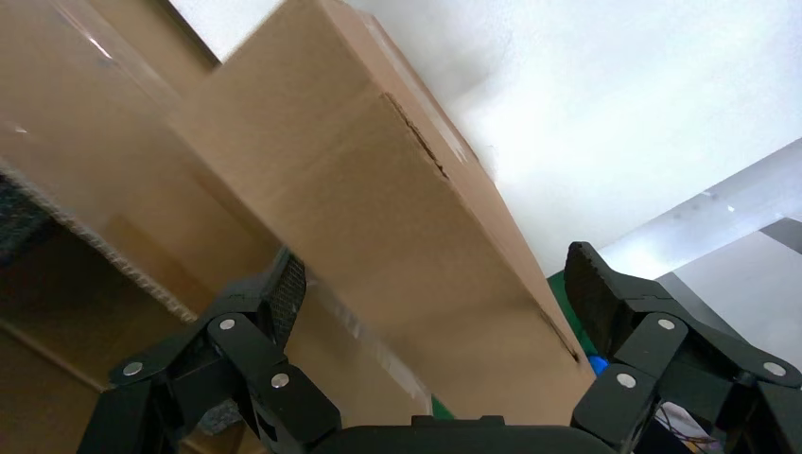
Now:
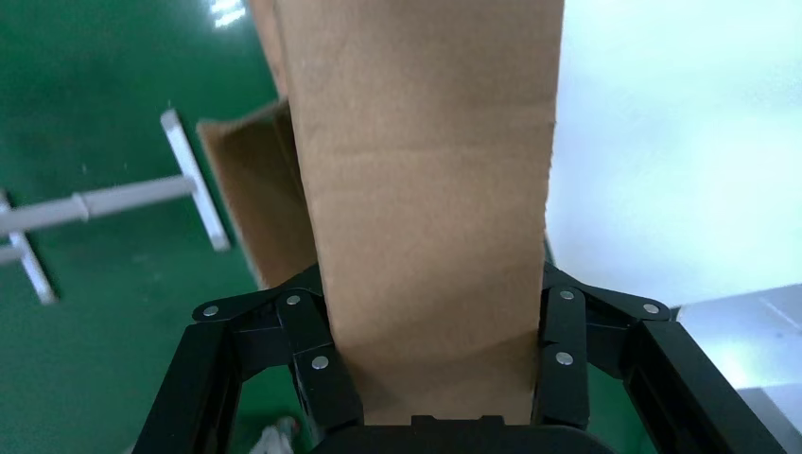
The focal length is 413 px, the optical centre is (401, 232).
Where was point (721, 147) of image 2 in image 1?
[543, 64]
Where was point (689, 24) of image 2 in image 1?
out of view
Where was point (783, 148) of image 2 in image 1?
[624, 43]
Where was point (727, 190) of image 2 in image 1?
[570, 123]
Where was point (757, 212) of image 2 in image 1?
[615, 140]
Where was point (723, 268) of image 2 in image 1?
[595, 220]
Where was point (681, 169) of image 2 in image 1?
[500, 112]
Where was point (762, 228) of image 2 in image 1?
[627, 158]
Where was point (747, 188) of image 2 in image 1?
[594, 112]
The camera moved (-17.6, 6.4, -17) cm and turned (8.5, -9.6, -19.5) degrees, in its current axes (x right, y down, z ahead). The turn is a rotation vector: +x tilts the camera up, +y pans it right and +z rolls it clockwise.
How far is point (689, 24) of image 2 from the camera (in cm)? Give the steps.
Match in image 1: out of view, so can't triangulate
Estimated depth ≈ 40.9 cm
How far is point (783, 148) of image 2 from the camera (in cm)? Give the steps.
Match in image 1: (624, 43)
Lens distortion: small
Without the rotation = (624, 43) rotated by (-8.5, 9.6, 19.5) degrees = (756, 195)
Shift in y = 195 − 148 = 47 px
Pixels from centre = 195 − 232 = -37 px
Depth = (focal length × move down − pixels from centre × move ahead) ÷ shift = (413 × 6.4 − (-37) × (-17)) ÷ 47 = (2643.2 − 629) ÷ 47 = 2014.2 ÷ 47 = 42.9 cm
